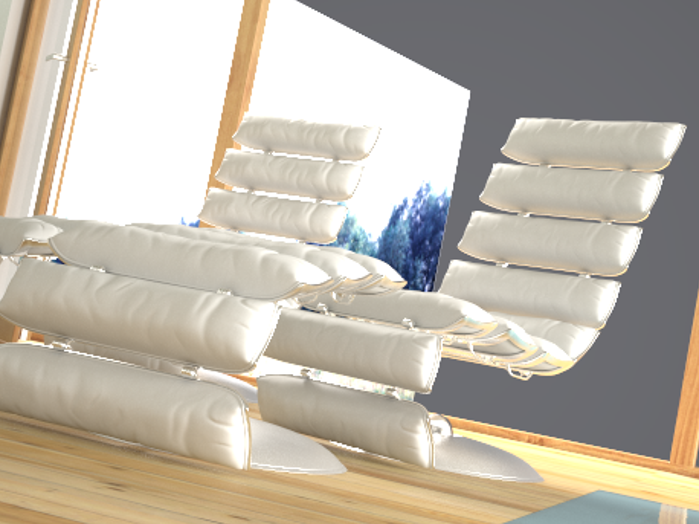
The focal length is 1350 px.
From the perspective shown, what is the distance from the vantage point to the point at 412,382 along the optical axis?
2923mm

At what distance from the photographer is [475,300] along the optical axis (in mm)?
3631

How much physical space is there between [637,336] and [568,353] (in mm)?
1400

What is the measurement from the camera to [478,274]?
3628 mm

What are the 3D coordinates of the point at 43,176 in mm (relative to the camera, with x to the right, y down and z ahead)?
(-1045, -293, 4673)

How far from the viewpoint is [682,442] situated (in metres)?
4.50

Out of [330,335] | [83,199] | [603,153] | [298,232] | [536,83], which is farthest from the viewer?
[83,199]

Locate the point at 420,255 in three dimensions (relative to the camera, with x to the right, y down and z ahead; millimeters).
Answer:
(258, -22, 4895)

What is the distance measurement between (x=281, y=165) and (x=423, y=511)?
244cm

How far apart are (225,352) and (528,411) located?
2.58 meters

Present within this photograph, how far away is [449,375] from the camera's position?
481cm

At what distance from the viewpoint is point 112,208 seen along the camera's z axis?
23.6m

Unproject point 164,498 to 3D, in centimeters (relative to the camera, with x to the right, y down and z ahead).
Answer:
(-26, 33, 193)

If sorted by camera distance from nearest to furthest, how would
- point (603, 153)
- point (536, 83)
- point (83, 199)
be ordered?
1. point (603, 153)
2. point (536, 83)
3. point (83, 199)

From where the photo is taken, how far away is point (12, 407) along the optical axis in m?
2.49

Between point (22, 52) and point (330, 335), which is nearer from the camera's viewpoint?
point (330, 335)

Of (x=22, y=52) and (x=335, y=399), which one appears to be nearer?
(x=335, y=399)

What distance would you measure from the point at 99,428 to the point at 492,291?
4.75ft

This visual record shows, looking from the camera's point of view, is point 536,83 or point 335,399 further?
point 536,83

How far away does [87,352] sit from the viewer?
13.1 feet

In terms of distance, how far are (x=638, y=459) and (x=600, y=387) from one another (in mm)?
274

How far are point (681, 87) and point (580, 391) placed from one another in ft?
3.65

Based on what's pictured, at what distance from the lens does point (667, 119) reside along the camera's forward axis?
4654mm
